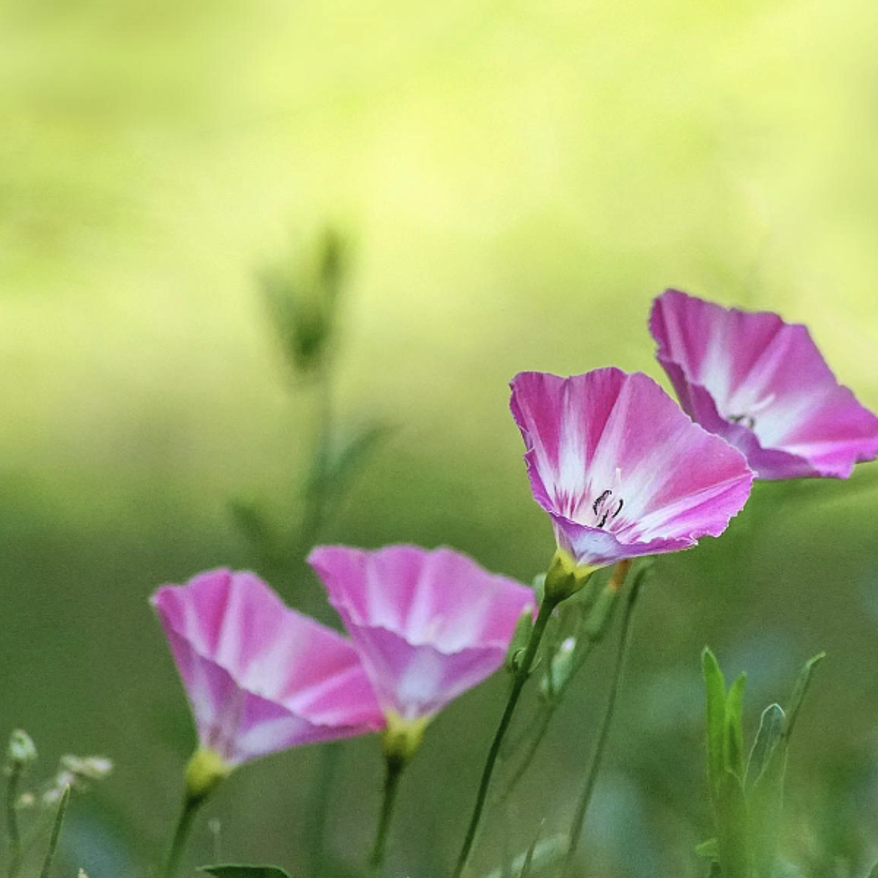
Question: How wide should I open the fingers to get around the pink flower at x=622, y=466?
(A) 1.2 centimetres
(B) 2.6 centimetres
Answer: B

